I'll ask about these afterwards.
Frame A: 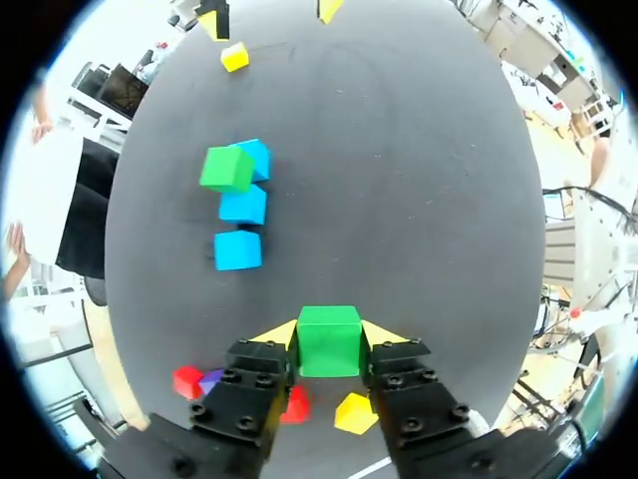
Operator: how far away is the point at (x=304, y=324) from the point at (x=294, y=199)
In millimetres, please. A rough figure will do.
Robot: 119 millimetres.
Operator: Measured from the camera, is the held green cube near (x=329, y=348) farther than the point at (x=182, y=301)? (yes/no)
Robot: No.
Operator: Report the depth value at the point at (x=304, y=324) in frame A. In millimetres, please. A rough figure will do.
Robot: 94 millimetres.
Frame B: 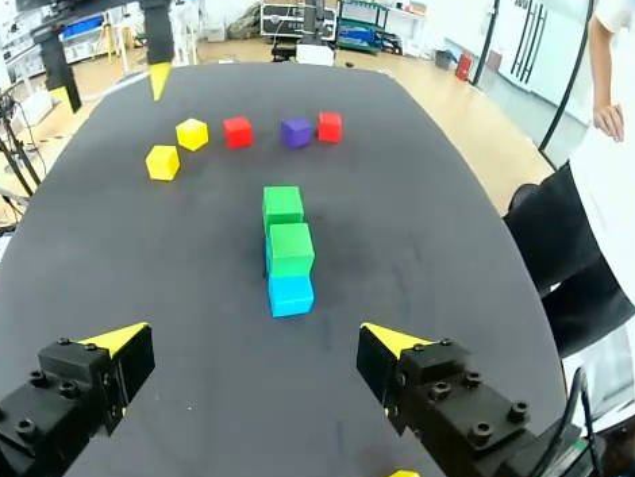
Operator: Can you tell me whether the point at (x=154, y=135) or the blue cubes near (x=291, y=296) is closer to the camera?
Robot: The blue cubes near (x=291, y=296).
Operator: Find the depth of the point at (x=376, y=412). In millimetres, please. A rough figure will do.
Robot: 191 millimetres.
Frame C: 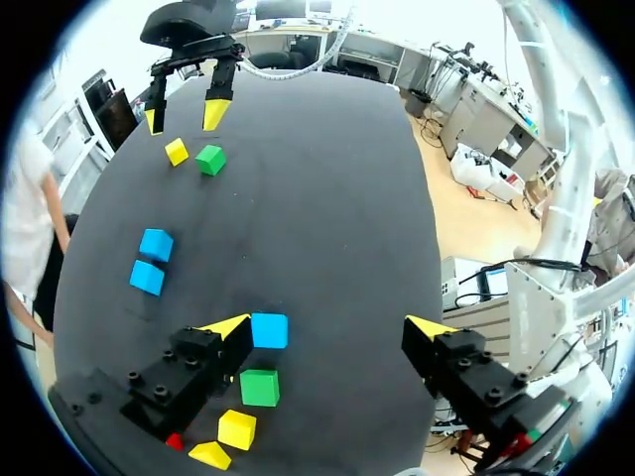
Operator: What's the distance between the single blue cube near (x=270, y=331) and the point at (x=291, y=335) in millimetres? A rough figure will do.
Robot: 34 millimetres.
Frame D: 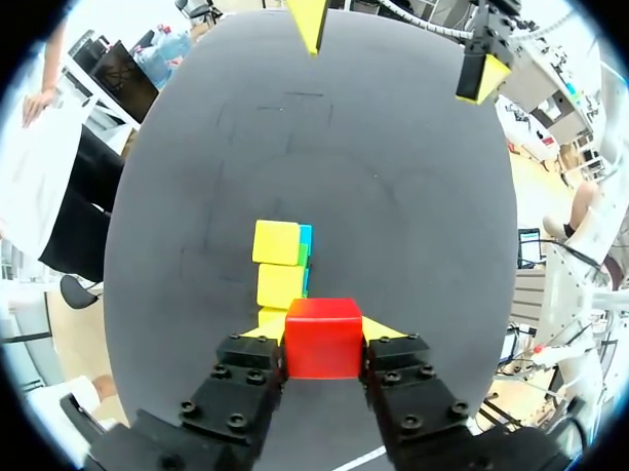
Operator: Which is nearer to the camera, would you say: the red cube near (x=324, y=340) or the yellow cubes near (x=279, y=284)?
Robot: The red cube.
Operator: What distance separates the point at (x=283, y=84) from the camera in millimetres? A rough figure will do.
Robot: 270 millimetres.
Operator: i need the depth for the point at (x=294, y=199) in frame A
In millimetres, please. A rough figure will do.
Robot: 183 millimetres.
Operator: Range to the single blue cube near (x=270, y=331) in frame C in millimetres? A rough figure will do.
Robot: 162 millimetres.
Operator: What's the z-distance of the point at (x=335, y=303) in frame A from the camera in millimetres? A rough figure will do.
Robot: 177 millimetres.
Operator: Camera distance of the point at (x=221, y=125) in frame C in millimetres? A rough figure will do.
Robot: 312 millimetres.
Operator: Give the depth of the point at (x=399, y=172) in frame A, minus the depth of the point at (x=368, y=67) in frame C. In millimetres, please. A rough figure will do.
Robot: -1657 millimetres.
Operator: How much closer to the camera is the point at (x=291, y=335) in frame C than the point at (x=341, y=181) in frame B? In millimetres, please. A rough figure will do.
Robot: 155 millimetres.
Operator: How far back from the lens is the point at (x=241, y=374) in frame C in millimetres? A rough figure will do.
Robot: 143 millimetres.
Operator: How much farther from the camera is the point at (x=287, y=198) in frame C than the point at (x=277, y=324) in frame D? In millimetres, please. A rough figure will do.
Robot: 161 millimetres.
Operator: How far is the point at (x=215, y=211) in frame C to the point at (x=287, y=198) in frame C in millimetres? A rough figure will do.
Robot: 94 millimetres.
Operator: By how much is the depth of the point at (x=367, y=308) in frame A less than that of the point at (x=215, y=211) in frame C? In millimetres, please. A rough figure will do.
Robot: 62 millimetres.
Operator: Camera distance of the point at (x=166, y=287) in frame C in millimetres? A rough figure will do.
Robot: 187 millimetres.
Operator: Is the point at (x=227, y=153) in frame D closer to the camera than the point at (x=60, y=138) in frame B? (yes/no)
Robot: Yes.
